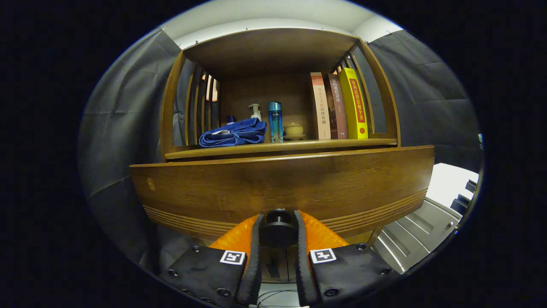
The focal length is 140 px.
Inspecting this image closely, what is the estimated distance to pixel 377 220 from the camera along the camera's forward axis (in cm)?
15.3

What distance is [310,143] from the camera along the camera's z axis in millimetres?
246

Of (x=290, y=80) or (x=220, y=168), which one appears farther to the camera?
(x=290, y=80)

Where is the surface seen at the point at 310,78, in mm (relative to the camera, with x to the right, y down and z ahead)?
(120, -336, 410)

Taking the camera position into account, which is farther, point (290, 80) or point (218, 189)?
point (290, 80)

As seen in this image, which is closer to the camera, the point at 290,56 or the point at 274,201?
the point at 274,201

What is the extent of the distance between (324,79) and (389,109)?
30.3cm

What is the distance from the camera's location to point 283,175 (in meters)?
0.153

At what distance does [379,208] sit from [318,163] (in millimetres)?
131

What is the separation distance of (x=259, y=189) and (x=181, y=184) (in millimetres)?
112

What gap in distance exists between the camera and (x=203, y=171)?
0.154 metres

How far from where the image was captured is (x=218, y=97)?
0.574 m

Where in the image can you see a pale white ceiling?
(273, 12)

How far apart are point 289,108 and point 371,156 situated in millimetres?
521

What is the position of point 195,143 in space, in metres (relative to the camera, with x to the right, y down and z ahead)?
(-0.276, -0.062, 0.412)

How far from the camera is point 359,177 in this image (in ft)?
0.501

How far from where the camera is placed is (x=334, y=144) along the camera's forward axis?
0.242 meters

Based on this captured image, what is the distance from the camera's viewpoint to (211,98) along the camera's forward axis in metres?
0.502
